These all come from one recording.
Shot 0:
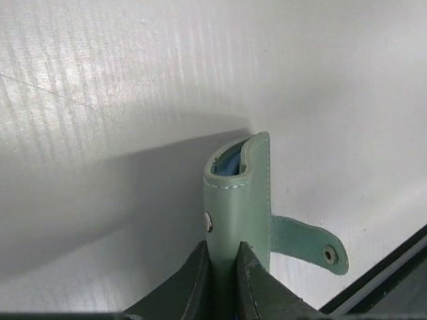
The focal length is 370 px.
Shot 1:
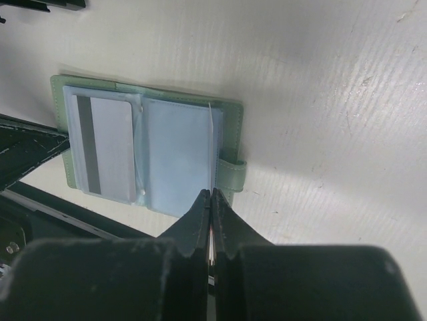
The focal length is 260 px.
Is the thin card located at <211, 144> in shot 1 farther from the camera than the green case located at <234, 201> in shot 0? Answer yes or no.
yes
